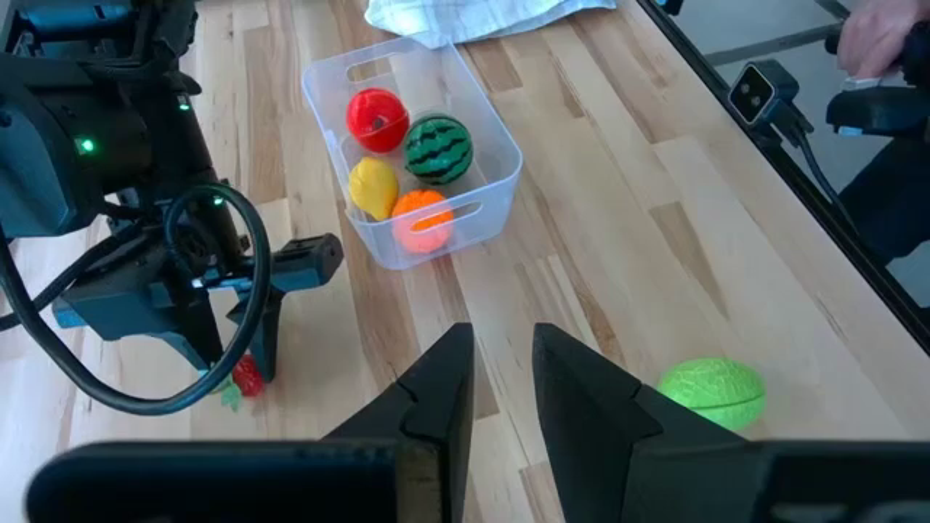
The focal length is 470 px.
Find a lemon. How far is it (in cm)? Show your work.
Pixel: (372, 180)
Endpoints: (360, 208), (390, 165)
Span in pixels = √((390 - 360)² + (208 - 165)²) = 52 px
Actual span ≈ 4.5 cm
Depth = focal length × actual span / span in pixels = 470 × 4.5 / 52 = 40.7 cm
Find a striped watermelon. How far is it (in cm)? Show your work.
Pixel: (438, 143)
Endpoints: (438, 115), (438, 183)
Span in pixels = 183 - 115 = 68 px
Actual span ≈ 5.8 cm
Depth = focal length × actual span / span in pixels = 470 × 5.8 / 68 = 40.1 cm
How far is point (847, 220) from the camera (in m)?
0.40
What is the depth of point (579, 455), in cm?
7.7
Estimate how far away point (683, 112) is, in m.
0.48
